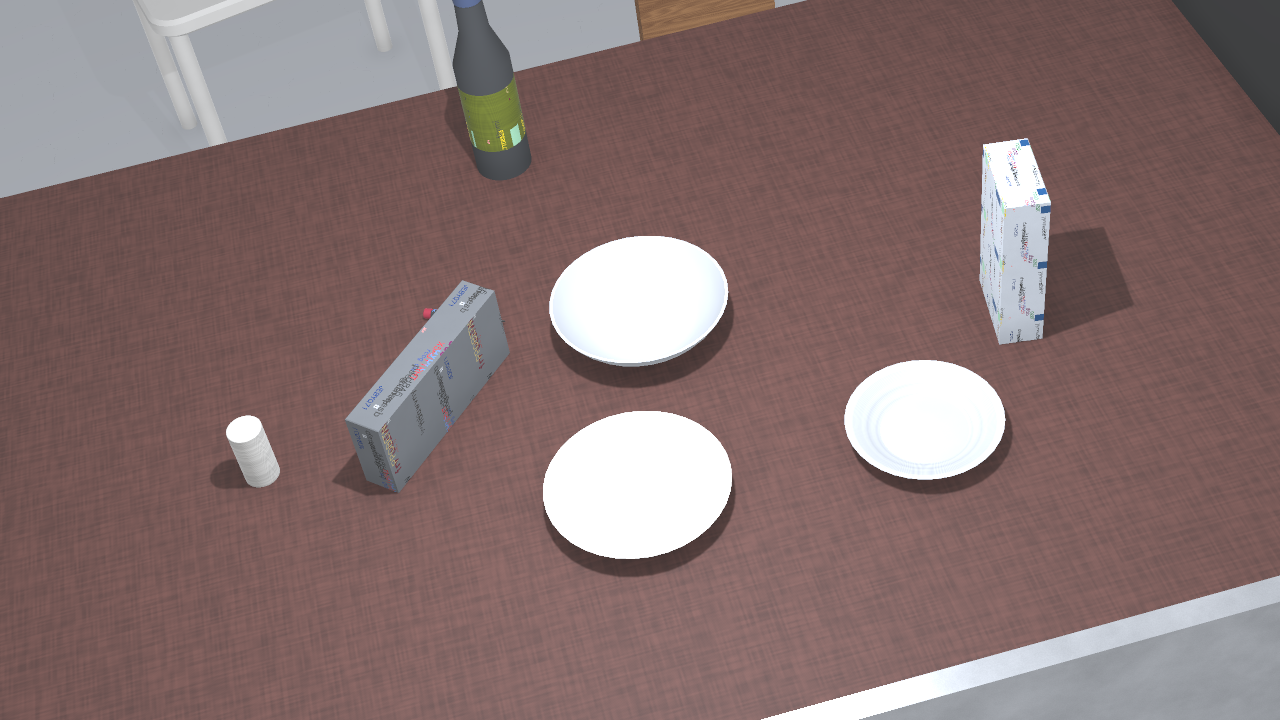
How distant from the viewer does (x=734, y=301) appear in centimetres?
175.5

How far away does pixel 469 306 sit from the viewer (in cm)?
167.0

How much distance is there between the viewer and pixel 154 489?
5.500 feet

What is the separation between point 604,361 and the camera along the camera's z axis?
1.668 meters

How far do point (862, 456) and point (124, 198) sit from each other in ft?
2.965

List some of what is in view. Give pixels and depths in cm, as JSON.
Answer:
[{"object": "bowl", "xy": [638, 300], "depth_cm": 176.7}, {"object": "plate", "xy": [637, 484], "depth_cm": 160.6}]

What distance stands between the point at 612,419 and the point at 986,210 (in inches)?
15.44

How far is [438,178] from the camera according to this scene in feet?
6.358

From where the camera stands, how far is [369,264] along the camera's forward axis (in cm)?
185.6

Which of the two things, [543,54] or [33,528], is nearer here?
[33,528]

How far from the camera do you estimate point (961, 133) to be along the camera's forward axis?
1886mm

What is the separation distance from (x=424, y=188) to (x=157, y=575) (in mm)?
537

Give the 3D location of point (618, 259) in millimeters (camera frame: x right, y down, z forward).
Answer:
(-21, -100, 1779)

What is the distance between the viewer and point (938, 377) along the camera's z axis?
163.8 centimetres

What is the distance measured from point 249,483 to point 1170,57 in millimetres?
1067

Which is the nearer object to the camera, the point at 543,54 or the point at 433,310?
the point at 433,310

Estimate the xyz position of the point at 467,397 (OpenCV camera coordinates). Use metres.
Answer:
(-0.163, 0.035, 1.695)

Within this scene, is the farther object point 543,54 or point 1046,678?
point 543,54
